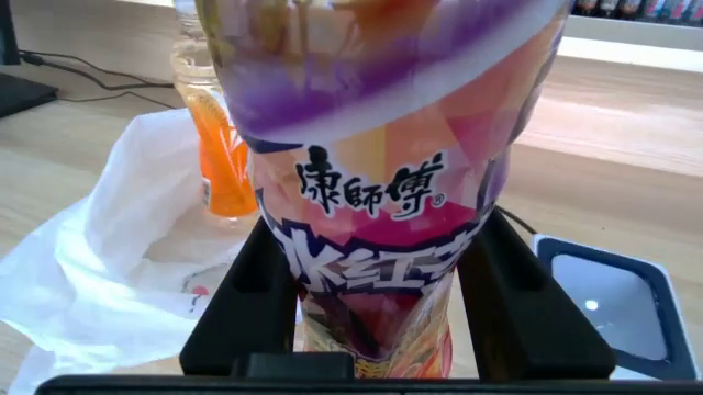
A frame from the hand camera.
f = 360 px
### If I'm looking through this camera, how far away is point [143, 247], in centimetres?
Maybe 31.3 cm.

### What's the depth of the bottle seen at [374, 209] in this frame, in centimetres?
Close to 6.7 cm.

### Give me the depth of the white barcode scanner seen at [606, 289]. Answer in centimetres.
The white barcode scanner seen at [606, 289] sits about 25.9 cm away.

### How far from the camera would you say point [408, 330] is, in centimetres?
Looks like 9.8 cm.

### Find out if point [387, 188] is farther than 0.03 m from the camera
Yep.

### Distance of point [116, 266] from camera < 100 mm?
Nope.

